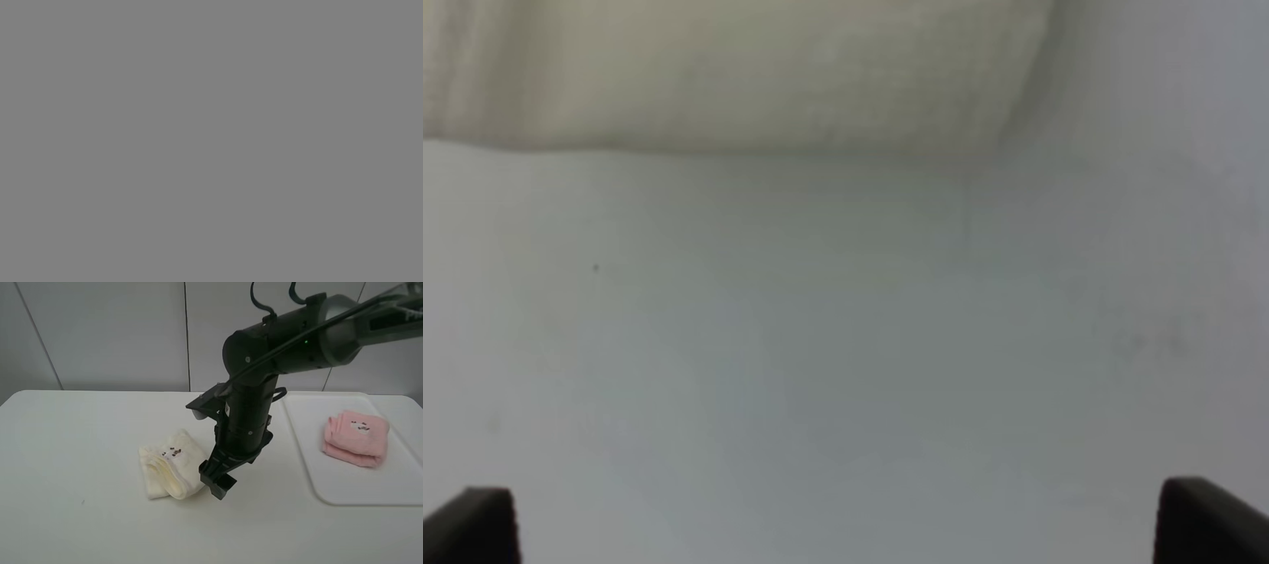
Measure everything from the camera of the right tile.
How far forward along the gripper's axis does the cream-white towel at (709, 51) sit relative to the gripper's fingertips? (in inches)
1.2 in
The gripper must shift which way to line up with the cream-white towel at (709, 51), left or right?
left
